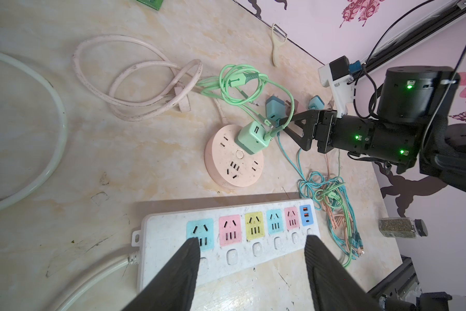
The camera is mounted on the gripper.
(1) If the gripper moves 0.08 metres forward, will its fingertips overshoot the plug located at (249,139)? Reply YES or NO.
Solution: NO
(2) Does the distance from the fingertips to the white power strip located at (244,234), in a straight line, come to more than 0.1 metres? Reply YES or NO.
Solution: YES
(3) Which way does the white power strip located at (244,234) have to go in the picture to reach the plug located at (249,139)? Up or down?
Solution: up
